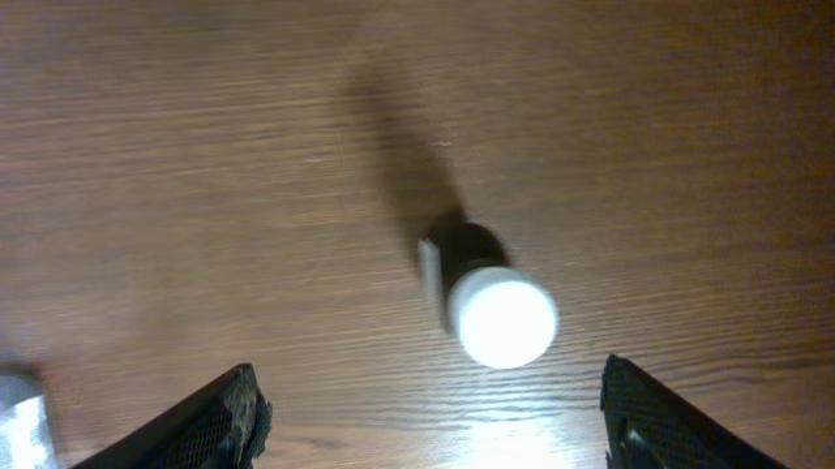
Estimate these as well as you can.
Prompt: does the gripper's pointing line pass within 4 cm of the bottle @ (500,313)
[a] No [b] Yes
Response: [b]

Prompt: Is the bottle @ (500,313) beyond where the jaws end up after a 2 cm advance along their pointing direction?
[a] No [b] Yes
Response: [b]

